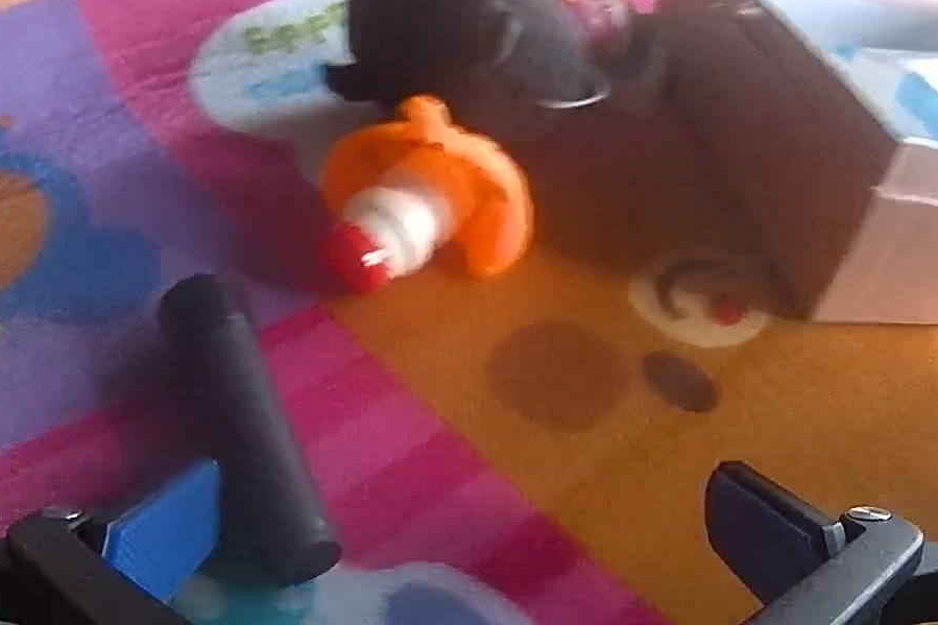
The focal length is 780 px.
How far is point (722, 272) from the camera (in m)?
0.249
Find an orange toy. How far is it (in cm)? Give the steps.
Pixel: (411, 186)
Endpoints: (325, 202), (524, 176)
Apparent span = √((524 - 325)² + (202 - 176)²) = 201 px
Physical span ≈ 5.8 cm
Distance = focal length × physical span / apparent span = 780 × 5.8 / 201 = 22.5 cm
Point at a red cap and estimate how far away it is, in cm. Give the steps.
Pixel: (354, 251)
Endpoints: (328, 230), (383, 285)
Apparent span = √((383 - 328)² + (285 - 230)²) = 78 px
Physical span ≈ 2.1 cm
Distance = focal length × physical span / apparent span = 780 × 2.1 / 78 = 21.0 cm
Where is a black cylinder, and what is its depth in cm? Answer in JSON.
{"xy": [279, 534], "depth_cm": 14.2}
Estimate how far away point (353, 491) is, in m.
0.169
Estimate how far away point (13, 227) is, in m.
0.217
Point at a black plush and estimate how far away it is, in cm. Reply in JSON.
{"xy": [447, 21], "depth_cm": 23.3}
